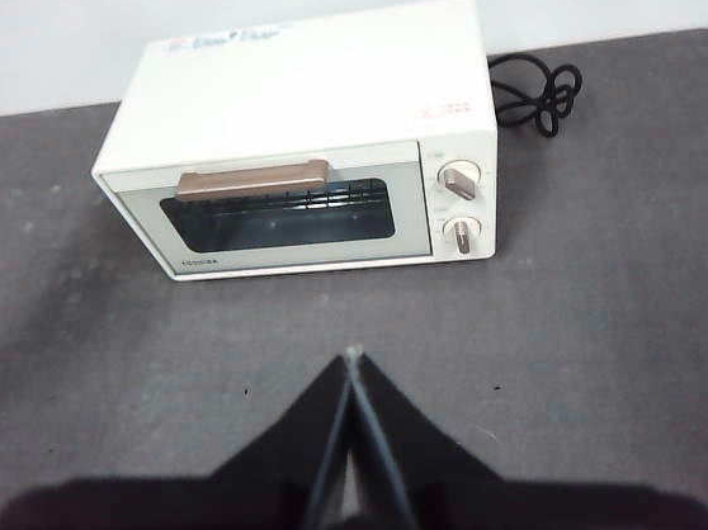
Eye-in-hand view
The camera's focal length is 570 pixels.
sensor-to-surface at <570, 136> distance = 717 mm.
estimated depth of the oven at <306, 96> = 518 mm.
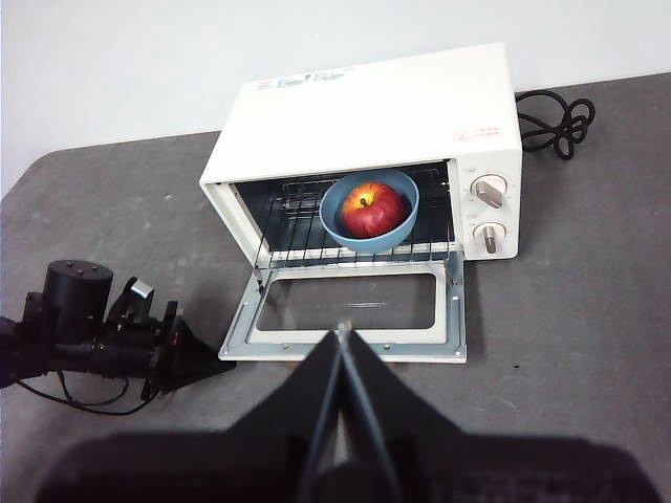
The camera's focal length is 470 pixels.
sensor-to-red apple at <369, 210> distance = 534 mm.
estimated depth of the surface at <553, 319> = 561 mm.
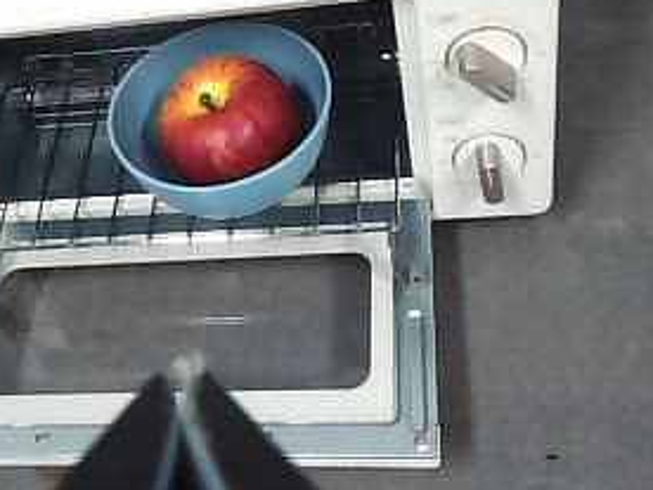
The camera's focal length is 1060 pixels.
sensor-to-surface at <301, 242> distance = 626 mm.
estimated depth of the apple at <233, 114> = 528 mm.
